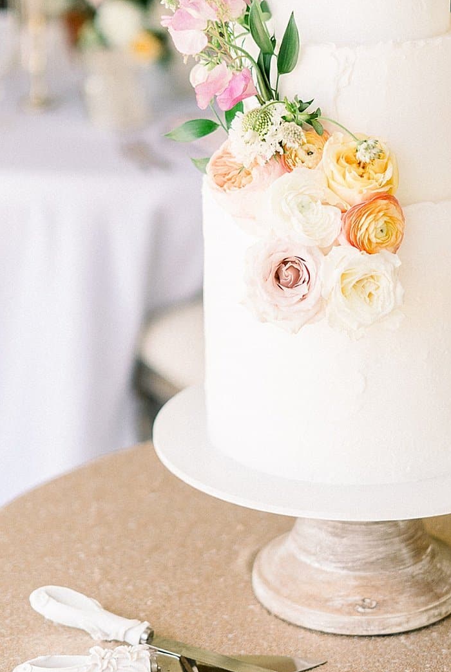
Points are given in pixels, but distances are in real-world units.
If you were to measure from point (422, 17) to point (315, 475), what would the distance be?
1.35 feet

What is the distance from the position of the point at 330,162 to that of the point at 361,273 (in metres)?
0.10

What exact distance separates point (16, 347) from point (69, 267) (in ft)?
0.75

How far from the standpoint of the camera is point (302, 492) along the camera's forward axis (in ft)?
3.59

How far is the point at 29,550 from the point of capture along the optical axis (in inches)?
52.9

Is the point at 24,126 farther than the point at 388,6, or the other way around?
the point at 24,126

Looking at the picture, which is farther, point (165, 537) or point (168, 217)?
point (168, 217)

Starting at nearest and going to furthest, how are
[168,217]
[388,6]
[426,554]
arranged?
[388,6] → [426,554] → [168,217]

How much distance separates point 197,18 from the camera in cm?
104

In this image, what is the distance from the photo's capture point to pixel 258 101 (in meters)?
1.06

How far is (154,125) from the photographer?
269cm

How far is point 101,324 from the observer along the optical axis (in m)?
2.41

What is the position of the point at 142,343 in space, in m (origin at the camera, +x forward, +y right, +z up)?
(2.44, -0.16, -0.01)

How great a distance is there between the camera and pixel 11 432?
2556 mm

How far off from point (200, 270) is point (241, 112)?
137cm

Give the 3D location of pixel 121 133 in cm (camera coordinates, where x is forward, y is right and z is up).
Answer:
(264, -22, 43)

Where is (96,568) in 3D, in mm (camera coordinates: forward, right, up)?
(1316, -134, -242)

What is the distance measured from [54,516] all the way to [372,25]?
0.67 meters

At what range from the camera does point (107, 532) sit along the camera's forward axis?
1.39m

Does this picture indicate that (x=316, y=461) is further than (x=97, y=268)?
No

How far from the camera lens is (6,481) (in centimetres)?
261

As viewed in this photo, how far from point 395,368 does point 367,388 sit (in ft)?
0.10

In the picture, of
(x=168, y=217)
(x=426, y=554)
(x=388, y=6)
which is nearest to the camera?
(x=388, y=6)
